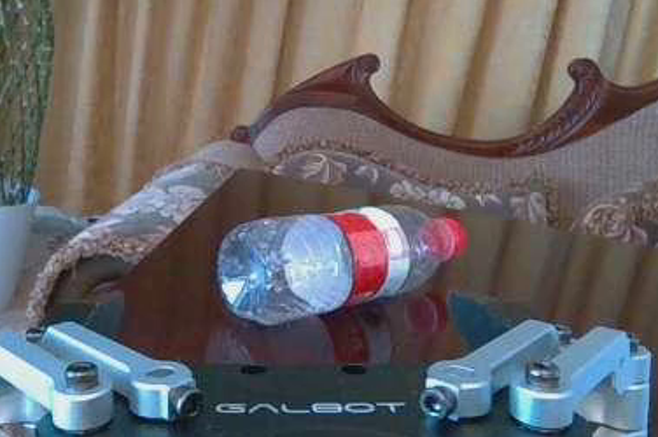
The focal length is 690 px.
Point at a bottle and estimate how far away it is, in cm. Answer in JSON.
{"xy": [287, 268], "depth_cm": 40.5}
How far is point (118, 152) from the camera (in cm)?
257.9
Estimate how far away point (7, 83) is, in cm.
201.5
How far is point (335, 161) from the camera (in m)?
1.671
